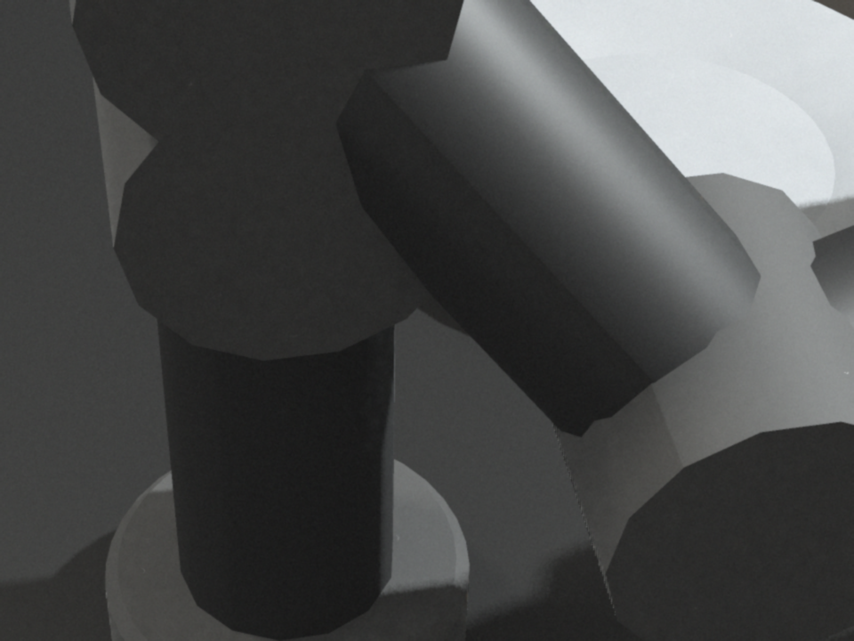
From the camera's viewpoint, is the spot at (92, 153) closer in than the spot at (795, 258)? no
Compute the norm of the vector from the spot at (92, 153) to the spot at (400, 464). 23.6 centimetres
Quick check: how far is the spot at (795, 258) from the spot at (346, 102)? 12.5 centimetres
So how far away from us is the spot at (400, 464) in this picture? 64.8 centimetres
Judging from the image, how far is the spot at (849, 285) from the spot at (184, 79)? 17.1 centimetres
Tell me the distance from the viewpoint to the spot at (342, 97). 45.1 centimetres
